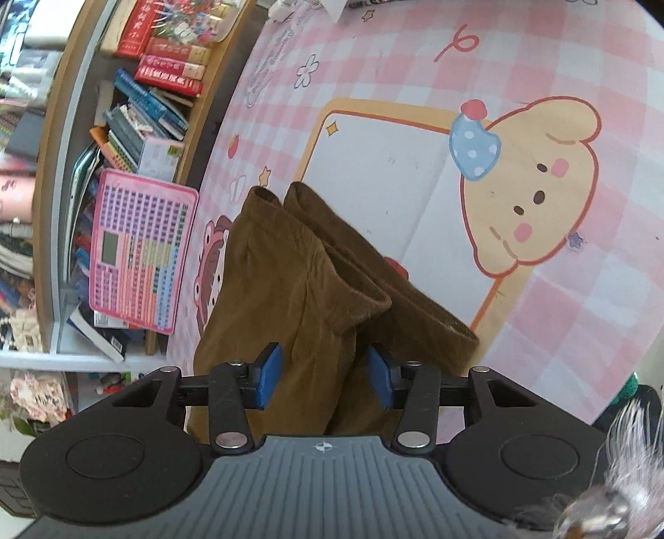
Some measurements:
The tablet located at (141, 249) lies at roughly 529 millimetres from the camera.
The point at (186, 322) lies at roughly 526 millimetres from the camera.
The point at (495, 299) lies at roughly 131 millimetres from the camera.
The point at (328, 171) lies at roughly 236 millimetres from the camera.
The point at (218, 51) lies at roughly 457 millimetres from the camera.
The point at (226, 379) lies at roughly 83 millimetres from the camera.
